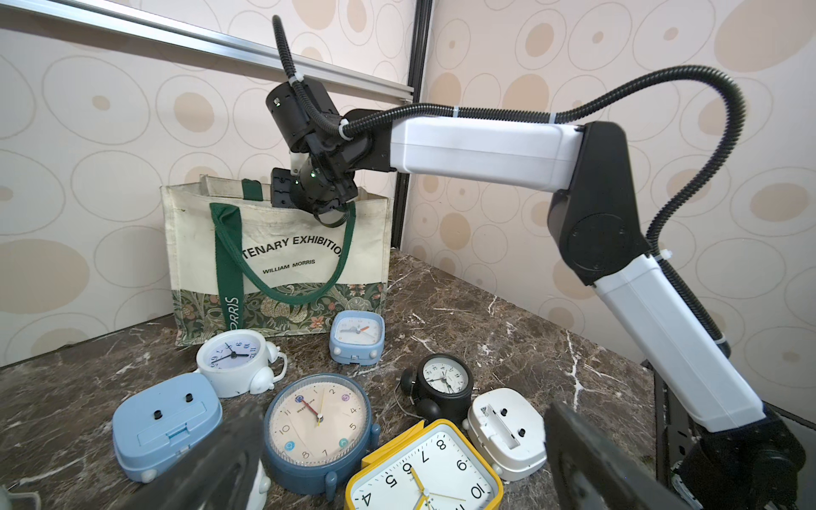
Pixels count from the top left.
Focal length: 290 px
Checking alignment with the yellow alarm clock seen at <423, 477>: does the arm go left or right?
Right.
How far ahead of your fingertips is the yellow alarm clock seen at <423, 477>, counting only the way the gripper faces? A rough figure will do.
108 mm.
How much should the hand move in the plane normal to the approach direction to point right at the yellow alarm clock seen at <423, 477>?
Right: 21 mm / down: 247 mm.
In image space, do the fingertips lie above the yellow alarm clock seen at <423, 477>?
Yes.
